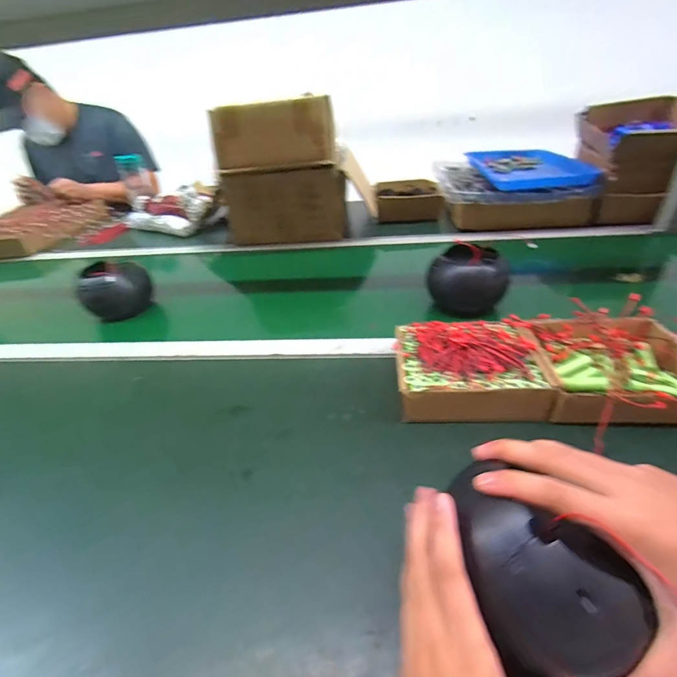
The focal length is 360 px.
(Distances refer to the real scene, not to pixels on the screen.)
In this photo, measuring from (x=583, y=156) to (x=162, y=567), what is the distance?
1212mm

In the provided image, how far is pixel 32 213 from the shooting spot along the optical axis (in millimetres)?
1196

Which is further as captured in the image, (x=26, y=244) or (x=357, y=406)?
(x=26, y=244)

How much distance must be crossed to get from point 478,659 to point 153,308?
0.816 meters

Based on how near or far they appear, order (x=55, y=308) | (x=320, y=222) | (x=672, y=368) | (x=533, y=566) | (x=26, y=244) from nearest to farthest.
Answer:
(x=533, y=566)
(x=672, y=368)
(x=320, y=222)
(x=26, y=244)
(x=55, y=308)

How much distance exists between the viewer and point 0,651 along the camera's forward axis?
277 mm

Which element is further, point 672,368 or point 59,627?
point 672,368

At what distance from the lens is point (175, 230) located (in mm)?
1066

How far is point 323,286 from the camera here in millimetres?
943

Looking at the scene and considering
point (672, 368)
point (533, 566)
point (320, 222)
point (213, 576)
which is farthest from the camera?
point (320, 222)

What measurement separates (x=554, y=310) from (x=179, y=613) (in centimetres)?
106.4

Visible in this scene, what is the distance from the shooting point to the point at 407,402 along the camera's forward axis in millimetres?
412

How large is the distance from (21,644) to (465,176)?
1.227 metres

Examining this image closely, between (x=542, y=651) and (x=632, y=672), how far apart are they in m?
0.043

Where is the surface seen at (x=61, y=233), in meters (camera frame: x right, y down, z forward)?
(-0.861, -0.325, 1.120)

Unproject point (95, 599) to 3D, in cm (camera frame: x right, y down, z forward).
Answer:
(-20.5, 22.0, 30.4)

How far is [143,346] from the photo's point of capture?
605mm

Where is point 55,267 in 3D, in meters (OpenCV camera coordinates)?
(-0.948, -0.237, 1.207)

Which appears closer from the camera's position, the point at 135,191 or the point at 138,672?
the point at 138,672

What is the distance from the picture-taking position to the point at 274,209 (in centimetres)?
90.4

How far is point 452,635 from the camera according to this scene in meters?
0.201

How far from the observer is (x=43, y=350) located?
2.057ft

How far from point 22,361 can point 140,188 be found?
88.5cm
